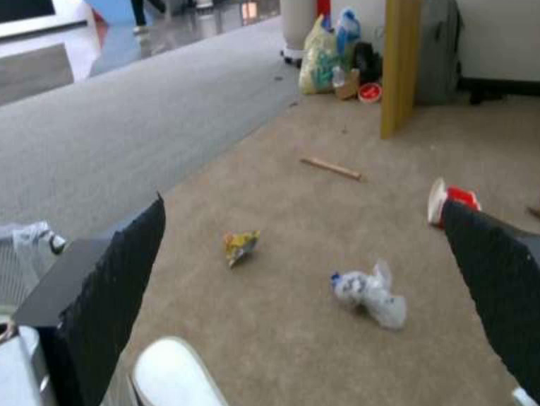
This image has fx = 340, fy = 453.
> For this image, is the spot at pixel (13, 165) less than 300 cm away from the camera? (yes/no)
yes
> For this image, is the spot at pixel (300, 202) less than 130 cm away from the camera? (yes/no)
yes
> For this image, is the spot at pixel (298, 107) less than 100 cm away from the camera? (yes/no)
no
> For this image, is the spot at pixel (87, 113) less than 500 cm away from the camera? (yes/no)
yes
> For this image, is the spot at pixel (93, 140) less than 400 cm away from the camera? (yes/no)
yes
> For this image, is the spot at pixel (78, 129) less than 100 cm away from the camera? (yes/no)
no
